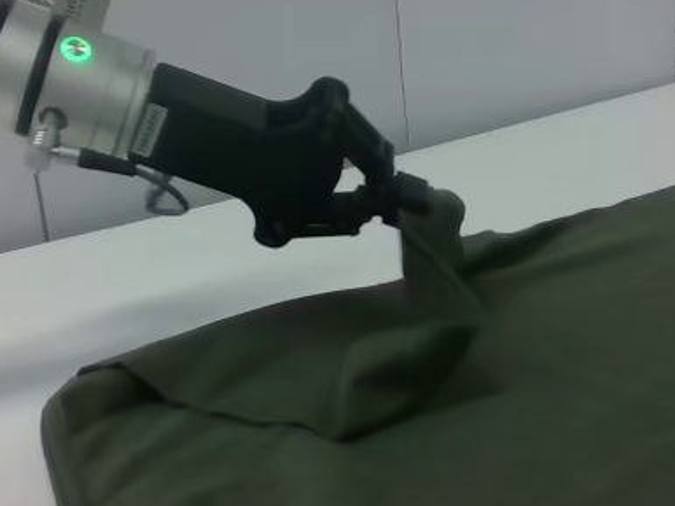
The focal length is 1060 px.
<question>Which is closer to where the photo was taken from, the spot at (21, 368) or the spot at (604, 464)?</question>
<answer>the spot at (604, 464)</answer>
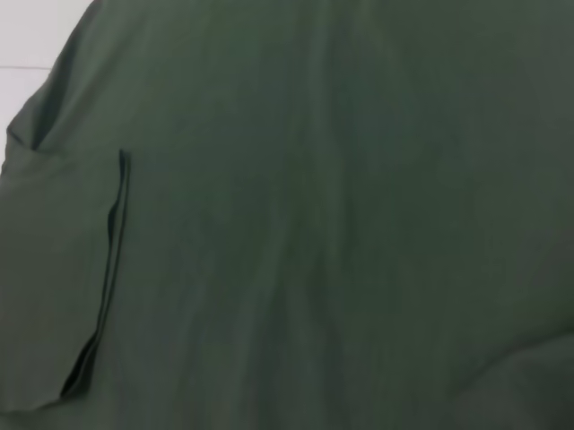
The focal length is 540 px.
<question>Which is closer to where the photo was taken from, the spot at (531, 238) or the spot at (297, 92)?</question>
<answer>the spot at (531, 238)</answer>
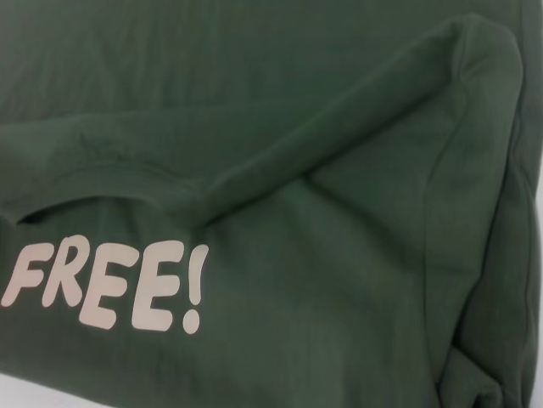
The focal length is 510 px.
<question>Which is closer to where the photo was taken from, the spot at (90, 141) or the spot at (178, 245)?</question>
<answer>the spot at (178, 245)</answer>
